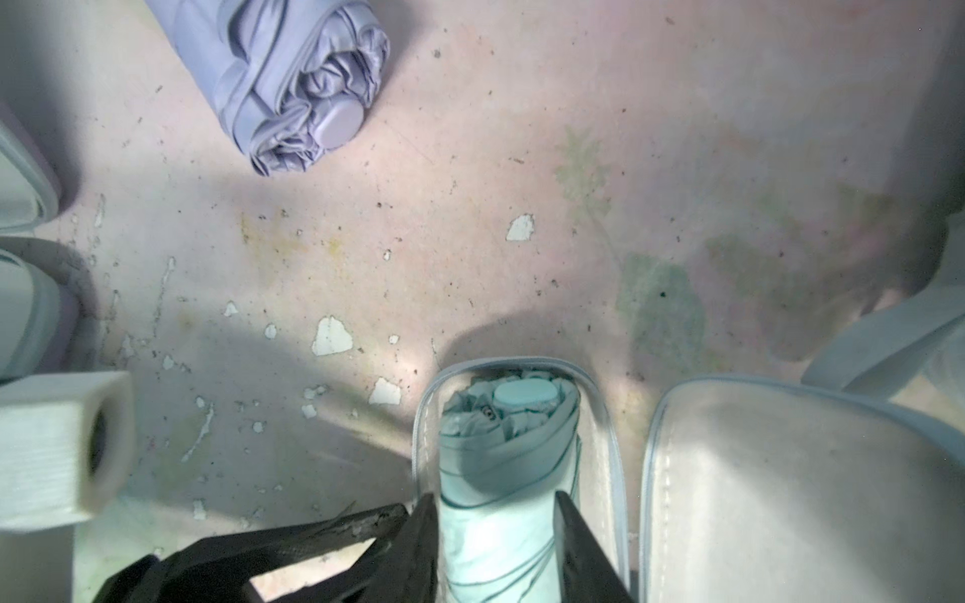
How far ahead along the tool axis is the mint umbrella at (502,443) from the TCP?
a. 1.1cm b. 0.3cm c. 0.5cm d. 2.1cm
d
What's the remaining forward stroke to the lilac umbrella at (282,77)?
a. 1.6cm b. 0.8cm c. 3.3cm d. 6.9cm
d
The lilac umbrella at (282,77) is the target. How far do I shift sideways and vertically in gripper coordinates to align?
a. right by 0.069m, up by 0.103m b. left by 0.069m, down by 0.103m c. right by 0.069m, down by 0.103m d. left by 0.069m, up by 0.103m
d
